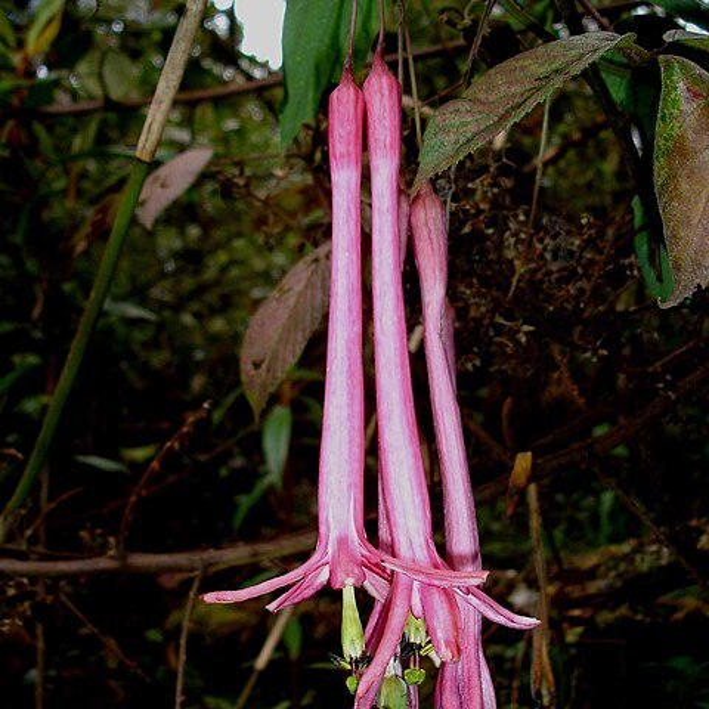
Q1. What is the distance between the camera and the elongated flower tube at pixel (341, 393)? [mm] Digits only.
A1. 275

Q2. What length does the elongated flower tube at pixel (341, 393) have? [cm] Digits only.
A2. 12.5

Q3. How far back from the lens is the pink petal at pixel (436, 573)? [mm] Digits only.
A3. 257

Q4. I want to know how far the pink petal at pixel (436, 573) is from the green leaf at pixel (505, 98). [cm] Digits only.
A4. 9.9

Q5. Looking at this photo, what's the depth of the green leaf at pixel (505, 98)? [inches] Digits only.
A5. 10.3

